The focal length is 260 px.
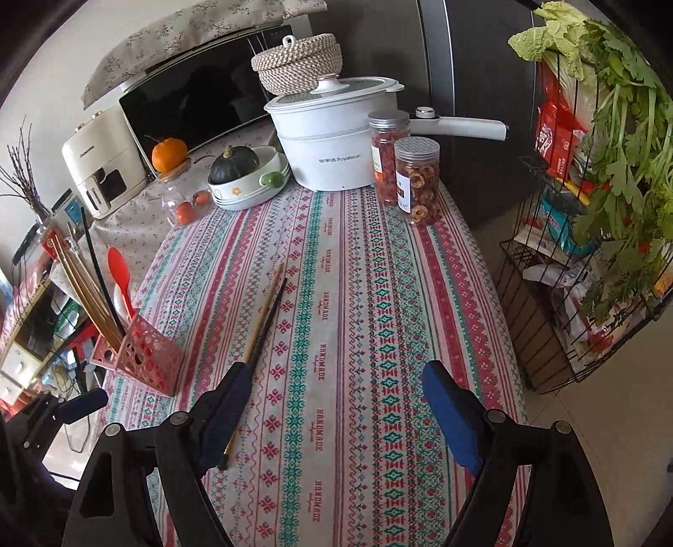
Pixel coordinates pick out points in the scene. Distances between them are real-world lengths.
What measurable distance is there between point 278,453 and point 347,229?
302 millimetres

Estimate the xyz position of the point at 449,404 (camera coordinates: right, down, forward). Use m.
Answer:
(0.040, 0.040, 0.082)

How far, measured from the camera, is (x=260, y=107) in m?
0.50

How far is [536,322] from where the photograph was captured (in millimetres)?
363

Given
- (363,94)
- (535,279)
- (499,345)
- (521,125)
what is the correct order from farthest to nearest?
(521,125) > (535,279) > (363,94) > (499,345)

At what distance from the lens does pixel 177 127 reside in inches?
16.85

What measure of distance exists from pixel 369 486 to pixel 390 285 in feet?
0.71

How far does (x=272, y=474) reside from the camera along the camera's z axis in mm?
195

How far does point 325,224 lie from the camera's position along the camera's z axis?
1.275ft

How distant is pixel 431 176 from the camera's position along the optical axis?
0.28m

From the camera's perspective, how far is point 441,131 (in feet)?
1.19

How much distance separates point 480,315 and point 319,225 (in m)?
0.26

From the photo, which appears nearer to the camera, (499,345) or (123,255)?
(499,345)

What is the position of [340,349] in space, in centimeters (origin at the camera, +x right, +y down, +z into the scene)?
(0.2, 5.5, 26.6)

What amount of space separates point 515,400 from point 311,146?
1.386 feet

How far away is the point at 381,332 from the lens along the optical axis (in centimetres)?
26.7

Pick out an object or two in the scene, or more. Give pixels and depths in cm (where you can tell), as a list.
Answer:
- pink perforated holder [141, 358]: 22.2 cm
- white pot [337, 139]: 33.4 cm
- green squash [232, 164]: 40.2 cm
- wooden chopstick [265, 312]: 30.9 cm
- glass jar [185, 198]
- red spoon [120, 269]: 20.0 cm

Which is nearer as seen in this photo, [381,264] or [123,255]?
[381,264]
